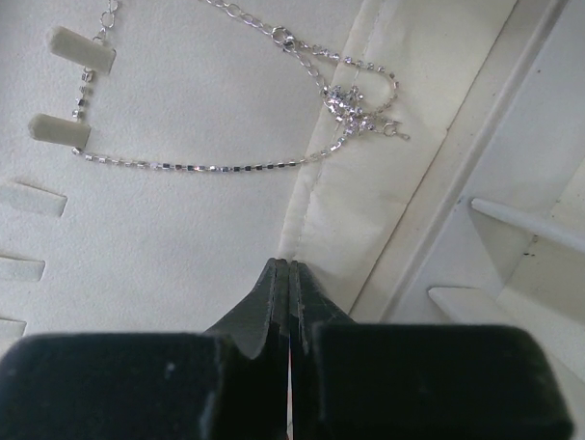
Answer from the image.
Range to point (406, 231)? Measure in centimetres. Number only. 15.6
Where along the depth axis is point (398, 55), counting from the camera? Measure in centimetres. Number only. 13.7
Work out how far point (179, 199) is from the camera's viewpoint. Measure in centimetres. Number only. 13.8
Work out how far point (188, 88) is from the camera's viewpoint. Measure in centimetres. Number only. 12.5
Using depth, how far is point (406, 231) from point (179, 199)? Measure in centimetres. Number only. 9.1
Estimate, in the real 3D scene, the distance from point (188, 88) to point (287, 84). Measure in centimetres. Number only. 3.4
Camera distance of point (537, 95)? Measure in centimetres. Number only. 14.0
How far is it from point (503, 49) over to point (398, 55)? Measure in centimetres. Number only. 4.1
